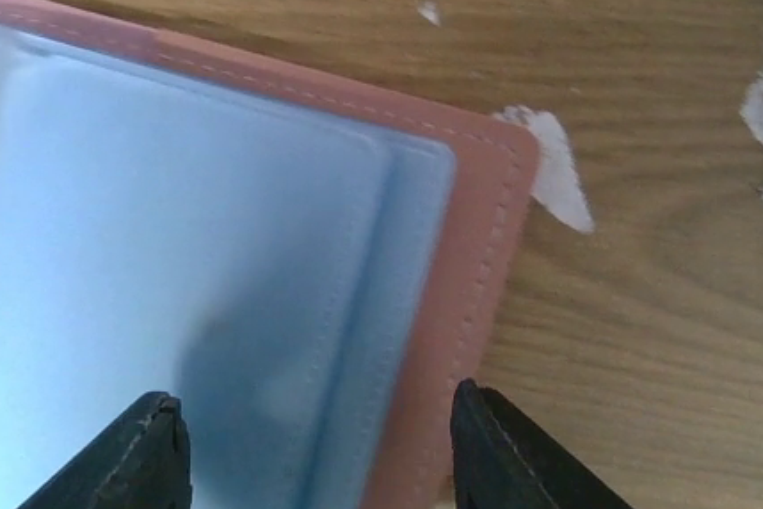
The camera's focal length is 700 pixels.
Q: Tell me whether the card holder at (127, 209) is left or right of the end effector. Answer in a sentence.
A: The card holder at (127, 209) is positioned to the gripper's left.
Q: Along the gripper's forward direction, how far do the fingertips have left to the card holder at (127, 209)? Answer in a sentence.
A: To be level with the card holder at (127, 209), the gripper must still advance 1.8 centimetres.
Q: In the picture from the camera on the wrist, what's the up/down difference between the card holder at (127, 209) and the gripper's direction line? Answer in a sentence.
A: In the end effector frame, the vertical misalignment between the approach axis and the card holder at (127, 209) is 2.5 centimetres up.
